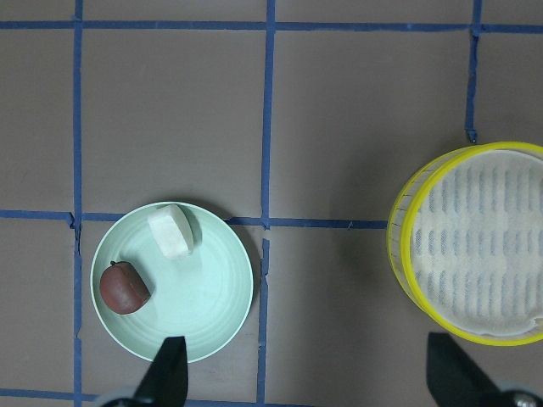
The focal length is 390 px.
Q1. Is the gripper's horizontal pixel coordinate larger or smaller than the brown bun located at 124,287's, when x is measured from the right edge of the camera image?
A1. smaller

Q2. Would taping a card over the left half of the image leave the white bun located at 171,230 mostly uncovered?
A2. no

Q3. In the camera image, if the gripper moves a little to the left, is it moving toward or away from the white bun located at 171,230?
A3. toward

